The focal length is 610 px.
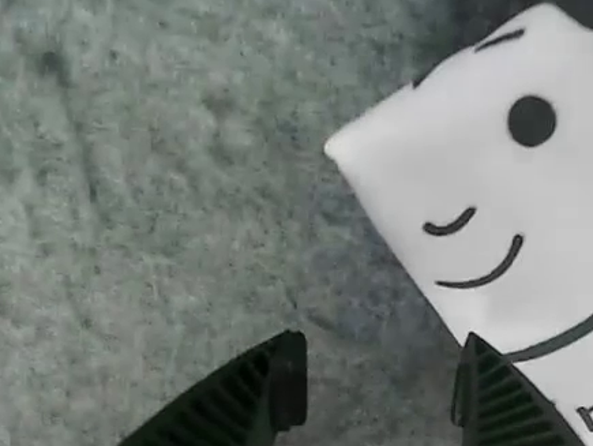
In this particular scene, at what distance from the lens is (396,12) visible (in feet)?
0.562

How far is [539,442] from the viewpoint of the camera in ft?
0.301

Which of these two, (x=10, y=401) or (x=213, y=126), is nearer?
(x=213, y=126)

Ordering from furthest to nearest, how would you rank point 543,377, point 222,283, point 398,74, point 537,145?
1. point 222,283
2. point 398,74
3. point 543,377
4. point 537,145

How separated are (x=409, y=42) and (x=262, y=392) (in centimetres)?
10.9

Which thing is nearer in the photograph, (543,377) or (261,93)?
(543,377)

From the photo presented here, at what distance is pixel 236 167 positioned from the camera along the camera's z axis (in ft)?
0.625

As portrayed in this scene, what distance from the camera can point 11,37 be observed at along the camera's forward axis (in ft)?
0.603

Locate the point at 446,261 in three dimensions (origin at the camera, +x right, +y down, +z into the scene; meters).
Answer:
(0.031, 0.008, 0.127)

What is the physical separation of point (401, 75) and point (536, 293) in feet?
0.258

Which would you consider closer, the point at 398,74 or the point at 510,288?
the point at 510,288

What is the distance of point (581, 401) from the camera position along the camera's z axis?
14.2 cm

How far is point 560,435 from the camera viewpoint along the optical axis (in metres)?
0.092

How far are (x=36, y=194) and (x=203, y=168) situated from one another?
0.174 feet

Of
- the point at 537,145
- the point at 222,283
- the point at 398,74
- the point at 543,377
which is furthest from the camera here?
the point at 222,283

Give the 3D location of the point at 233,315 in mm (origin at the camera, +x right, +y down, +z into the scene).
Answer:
(-21, 31, 208)

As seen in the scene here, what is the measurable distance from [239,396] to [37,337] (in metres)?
0.132

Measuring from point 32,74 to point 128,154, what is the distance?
0.034 meters

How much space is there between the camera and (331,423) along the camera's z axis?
0.719ft

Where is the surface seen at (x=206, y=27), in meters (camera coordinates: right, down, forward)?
(-0.025, -0.054, 0.178)

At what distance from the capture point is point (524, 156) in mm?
117

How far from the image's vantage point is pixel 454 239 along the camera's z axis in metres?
0.125

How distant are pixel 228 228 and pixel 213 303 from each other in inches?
1.08
